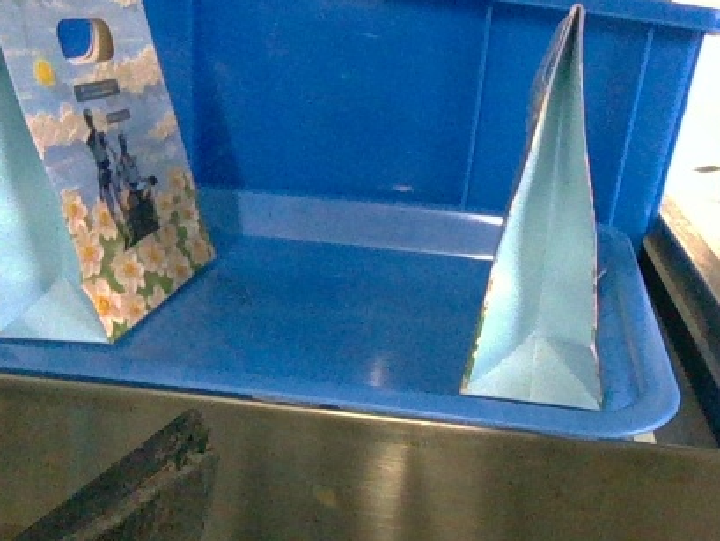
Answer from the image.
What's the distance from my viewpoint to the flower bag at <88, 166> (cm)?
33.9 centimeters

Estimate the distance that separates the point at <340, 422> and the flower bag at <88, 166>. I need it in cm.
18.6 centimeters

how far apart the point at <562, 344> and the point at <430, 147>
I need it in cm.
22.5 centimeters

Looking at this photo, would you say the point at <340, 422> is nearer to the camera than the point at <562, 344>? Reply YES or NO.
YES

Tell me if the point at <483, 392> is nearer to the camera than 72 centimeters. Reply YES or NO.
YES

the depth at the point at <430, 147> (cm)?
47.2 centimeters

